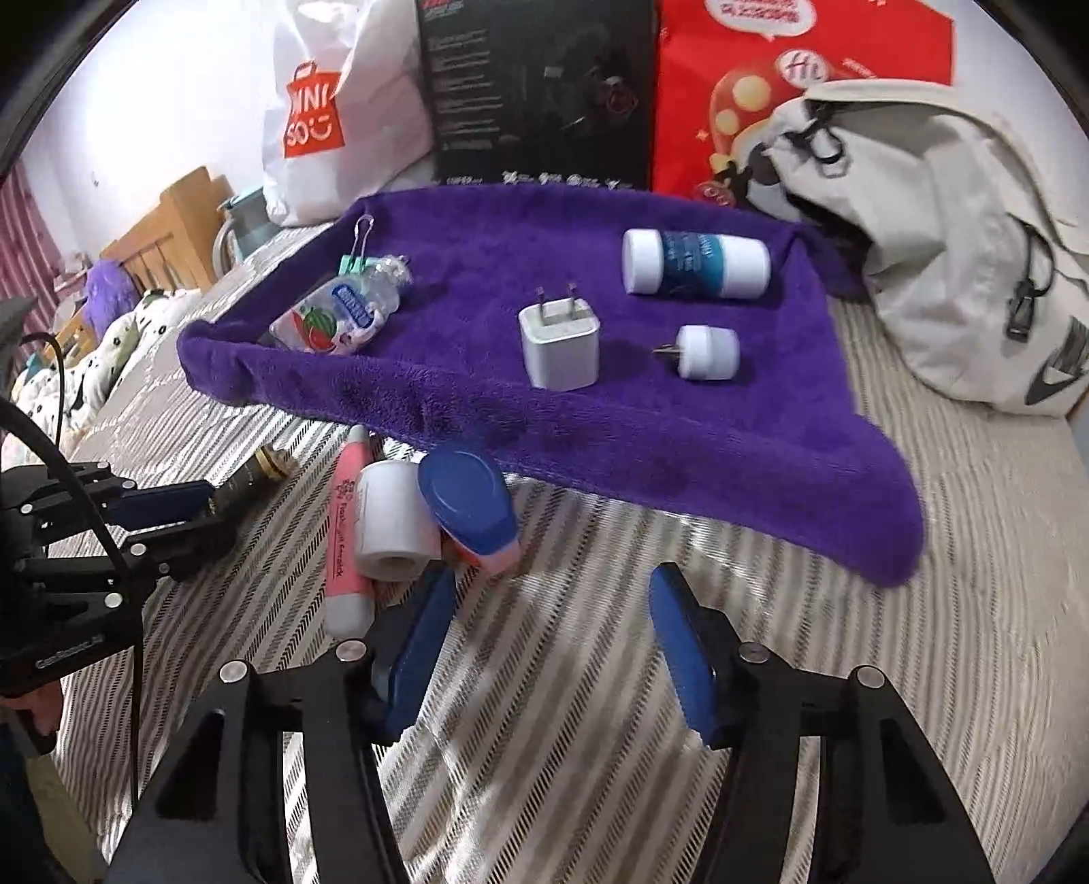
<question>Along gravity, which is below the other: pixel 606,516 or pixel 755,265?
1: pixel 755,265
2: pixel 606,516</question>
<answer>2</answer>
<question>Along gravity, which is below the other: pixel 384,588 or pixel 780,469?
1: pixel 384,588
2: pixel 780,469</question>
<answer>1</answer>
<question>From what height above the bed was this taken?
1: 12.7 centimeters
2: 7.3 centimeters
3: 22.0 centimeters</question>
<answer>1</answer>
